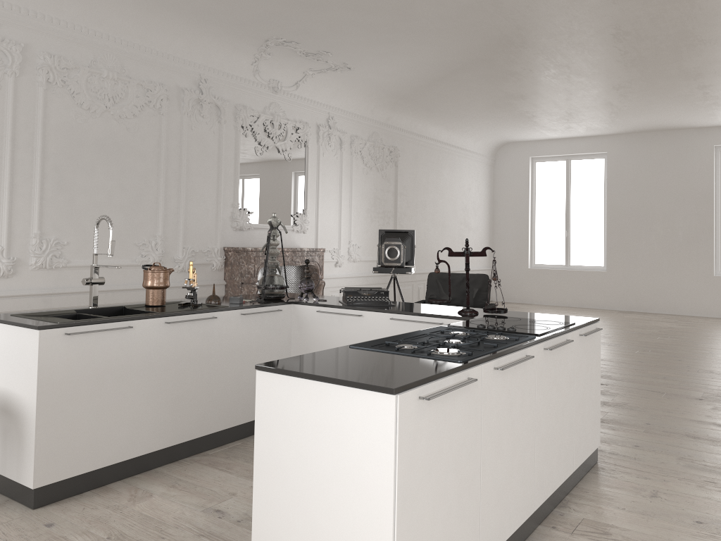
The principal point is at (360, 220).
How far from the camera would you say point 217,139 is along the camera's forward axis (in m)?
7.86

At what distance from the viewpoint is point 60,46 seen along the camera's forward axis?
617 centimetres

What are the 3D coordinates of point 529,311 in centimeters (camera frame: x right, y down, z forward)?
(349, 187, 1288)

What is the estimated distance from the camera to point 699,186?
12.7 metres

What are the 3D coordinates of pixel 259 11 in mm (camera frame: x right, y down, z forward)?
(-1099, -2273, 6771)

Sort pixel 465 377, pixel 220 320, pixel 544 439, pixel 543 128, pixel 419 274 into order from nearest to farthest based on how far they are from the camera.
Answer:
pixel 465 377 < pixel 544 439 < pixel 220 320 < pixel 419 274 < pixel 543 128

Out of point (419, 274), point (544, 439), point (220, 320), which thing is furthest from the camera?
point (419, 274)

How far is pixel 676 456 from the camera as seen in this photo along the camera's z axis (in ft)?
13.1

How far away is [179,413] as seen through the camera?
3.73 meters

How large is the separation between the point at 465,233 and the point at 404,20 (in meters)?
7.58

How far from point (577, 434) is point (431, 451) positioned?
5.74 ft

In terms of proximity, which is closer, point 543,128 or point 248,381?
point 248,381

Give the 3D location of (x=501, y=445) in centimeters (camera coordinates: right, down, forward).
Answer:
(58, 92, 255)

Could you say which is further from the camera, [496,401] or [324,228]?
[324,228]

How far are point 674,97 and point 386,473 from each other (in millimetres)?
10120

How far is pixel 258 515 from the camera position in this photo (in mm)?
2170

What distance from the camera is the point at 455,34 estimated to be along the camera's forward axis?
7385 mm

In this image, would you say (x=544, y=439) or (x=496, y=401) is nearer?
(x=496, y=401)

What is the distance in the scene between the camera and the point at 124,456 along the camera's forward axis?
3.42 metres

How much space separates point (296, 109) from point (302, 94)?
0.25 m

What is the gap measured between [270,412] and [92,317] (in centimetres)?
186

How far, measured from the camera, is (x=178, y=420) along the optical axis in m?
3.72

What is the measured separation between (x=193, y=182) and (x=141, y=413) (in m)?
4.39
